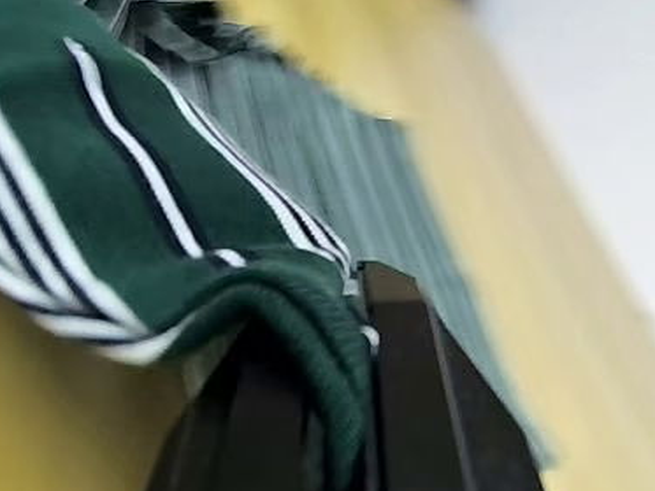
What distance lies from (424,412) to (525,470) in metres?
0.01

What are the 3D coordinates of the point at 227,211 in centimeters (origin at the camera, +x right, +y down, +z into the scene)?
(-2.1, -0.7, 11.1)

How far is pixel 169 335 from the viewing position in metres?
0.08

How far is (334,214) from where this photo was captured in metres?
0.31

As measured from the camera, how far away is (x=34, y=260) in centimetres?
8.9

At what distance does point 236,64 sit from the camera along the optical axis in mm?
312

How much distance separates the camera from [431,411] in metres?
0.06

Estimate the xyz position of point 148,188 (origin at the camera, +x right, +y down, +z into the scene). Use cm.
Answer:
(-3.5, -1.1, 10.5)

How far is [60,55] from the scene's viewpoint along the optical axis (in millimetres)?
116

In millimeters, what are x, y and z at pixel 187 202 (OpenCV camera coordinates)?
(-28, -9, 107)

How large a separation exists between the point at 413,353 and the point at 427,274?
0.961ft

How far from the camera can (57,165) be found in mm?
97

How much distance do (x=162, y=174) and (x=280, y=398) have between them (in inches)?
2.46

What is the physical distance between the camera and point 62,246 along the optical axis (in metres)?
0.09

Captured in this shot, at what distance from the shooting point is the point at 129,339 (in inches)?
3.23

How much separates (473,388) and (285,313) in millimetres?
25

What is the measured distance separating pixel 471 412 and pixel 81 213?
7.2 centimetres
